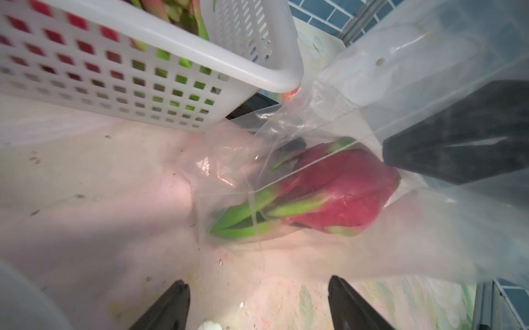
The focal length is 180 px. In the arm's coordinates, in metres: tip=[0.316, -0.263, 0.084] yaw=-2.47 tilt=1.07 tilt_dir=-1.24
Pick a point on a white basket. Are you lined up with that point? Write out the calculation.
White basket: at (72, 63)
Spot straight below the gripper: (213, 282)
Gap right in the picture ≈ -0.110 m
Gap up in the picture ≈ 0.096 m
Picture right, in the arm's axes = (cos(yaw), sin(yaw)) = (cos(-2.47), sin(-2.47)) = (-0.783, -0.622)
Picture up, in the arm's axes = (-sin(yaw), cos(yaw)) = (0.622, -0.783)
Move = gap right × picture right + gap up × picture up = -0.110 × (-0.783, -0.622) + 0.096 × (0.622, -0.783) = (0.146, -0.007) m
Target = tip + move = (0.316, -0.263) + (0.146, -0.007) = (0.462, -0.270) m
Distance to move = √(0.146² + (-0.007)²) = 0.146 m
Lined up (within 0.02 m)? 0.146 ≥ 0.02, so no
